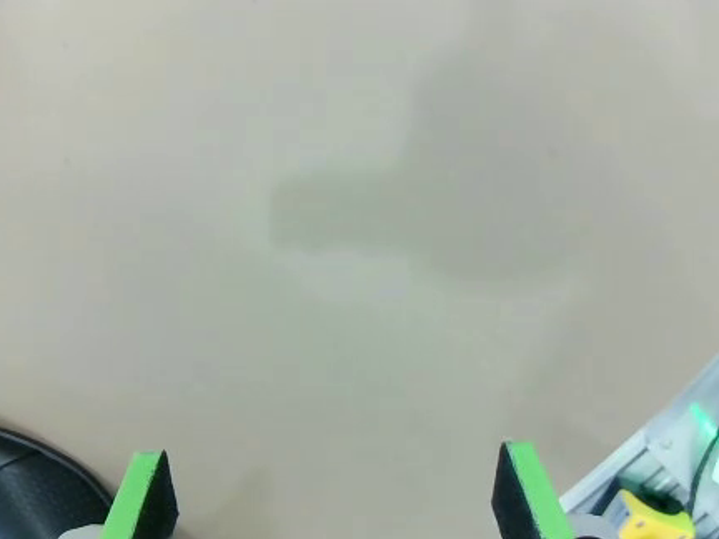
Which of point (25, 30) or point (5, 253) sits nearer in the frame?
point (25, 30)

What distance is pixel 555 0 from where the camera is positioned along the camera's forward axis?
0.254 meters

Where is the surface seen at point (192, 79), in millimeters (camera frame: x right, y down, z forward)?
(-80, -93, 276)

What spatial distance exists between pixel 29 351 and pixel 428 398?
237 millimetres

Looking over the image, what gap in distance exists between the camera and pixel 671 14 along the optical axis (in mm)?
250

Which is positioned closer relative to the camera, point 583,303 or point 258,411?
point 583,303

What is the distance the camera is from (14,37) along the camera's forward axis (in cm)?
27.2

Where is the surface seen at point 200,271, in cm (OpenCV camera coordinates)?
(-8.1, 0.1, 30.4)

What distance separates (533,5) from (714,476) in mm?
422

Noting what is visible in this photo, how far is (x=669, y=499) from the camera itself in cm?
46.5

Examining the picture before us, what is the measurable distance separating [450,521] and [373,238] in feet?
0.582

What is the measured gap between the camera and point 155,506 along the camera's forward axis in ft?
0.386

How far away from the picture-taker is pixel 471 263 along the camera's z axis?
293 millimetres

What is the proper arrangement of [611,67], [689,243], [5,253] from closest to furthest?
1. [611,67]
2. [689,243]
3. [5,253]

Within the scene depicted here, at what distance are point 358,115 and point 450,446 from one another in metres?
0.183

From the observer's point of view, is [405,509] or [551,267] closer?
[551,267]

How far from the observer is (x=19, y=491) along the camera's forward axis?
312 mm

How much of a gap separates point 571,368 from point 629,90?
0.145 metres

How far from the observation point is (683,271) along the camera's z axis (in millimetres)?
286

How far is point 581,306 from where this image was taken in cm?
29.5

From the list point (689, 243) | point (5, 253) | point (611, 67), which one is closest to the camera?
point (611, 67)

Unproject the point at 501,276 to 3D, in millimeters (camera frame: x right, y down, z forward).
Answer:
(70, 3, 293)

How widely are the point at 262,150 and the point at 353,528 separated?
8.90 inches
